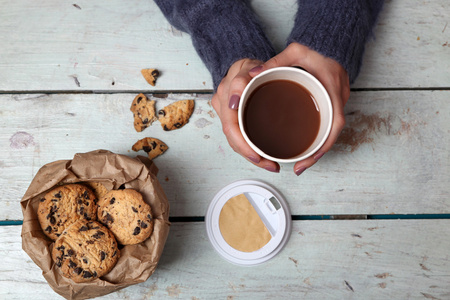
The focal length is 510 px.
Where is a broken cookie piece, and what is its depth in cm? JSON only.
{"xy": [143, 112], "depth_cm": 58.4}
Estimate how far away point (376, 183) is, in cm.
59.1
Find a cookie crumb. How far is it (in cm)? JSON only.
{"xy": [150, 147], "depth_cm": 58.1}
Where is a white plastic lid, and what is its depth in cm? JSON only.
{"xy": [265, 212], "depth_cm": 57.9}
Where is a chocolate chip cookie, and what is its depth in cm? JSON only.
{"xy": [85, 251], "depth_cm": 48.8}
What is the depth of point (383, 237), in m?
0.586
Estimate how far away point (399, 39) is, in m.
0.611
